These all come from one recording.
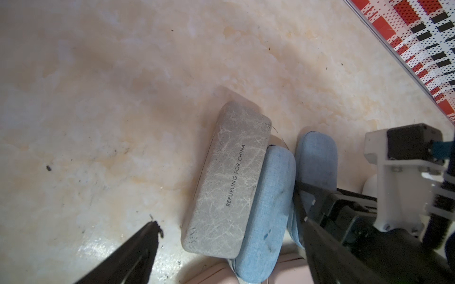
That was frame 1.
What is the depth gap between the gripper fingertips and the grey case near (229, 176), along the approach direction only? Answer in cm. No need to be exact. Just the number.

8

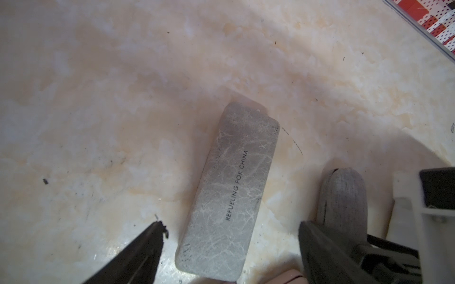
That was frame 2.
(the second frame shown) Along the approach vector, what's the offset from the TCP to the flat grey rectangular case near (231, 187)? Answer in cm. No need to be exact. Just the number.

6

